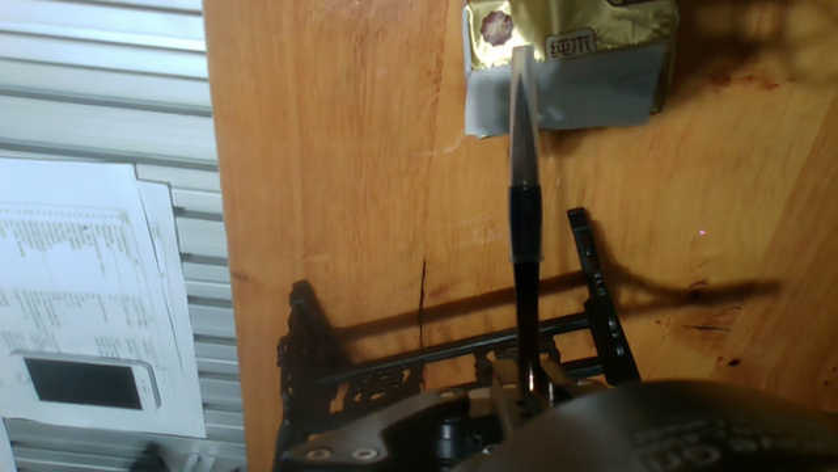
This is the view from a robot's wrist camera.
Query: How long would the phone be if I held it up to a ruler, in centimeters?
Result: 13.8 centimeters
